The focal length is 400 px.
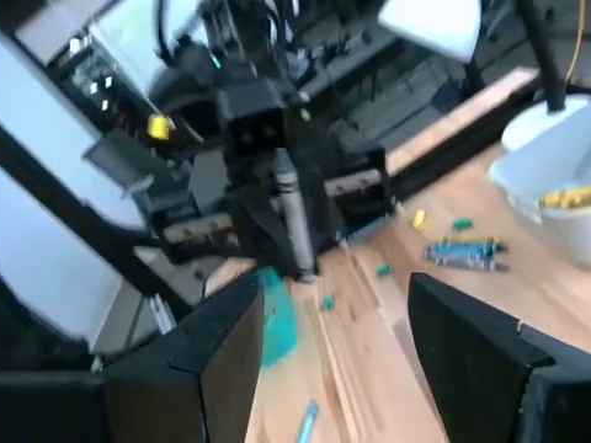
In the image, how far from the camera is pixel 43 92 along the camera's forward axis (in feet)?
10.429

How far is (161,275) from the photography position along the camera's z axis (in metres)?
0.674

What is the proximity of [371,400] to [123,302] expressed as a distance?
3419mm

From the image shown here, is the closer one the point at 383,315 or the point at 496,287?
the point at 496,287

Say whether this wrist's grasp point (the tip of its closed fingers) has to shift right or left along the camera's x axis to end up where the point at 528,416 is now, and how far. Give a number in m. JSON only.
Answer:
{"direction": "right", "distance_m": 0.022}

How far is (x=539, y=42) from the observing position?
1.655 feet

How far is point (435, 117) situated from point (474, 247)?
2411 mm

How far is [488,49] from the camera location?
299.7 cm

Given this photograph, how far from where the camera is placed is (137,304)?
323.5 cm

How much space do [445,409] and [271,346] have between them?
0.478 m

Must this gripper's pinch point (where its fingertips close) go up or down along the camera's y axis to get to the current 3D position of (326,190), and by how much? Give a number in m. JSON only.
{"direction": "up", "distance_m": 0.042}

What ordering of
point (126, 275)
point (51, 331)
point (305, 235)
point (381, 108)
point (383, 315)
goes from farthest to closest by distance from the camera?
point (381, 108) > point (51, 331) > point (126, 275) > point (383, 315) > point (305, 235)

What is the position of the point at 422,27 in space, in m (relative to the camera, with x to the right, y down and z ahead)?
(0.148, -0.226, 0.459)

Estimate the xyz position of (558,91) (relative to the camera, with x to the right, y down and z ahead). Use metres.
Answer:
(0.361, -0.179, 0.536)

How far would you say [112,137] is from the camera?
9.398 feet

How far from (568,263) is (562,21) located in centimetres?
306.7

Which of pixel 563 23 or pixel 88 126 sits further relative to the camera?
pixel 88 126

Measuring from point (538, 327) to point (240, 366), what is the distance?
0.389 m

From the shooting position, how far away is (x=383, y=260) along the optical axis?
1.904ft

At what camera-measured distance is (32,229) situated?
9.319 feet

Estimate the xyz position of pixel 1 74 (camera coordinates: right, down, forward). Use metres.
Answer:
(-2.136, -1.070, 2.919)

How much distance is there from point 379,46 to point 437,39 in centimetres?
54.1

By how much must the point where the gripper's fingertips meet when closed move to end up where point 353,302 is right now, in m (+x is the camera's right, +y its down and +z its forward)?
(0.068, 0.093, 0.444)

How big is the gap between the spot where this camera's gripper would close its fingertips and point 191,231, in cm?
21.2

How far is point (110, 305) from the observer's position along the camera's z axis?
10.882 ft

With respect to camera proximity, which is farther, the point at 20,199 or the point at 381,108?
the point at 381,108

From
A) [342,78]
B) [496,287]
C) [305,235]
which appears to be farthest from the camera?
[342,78]
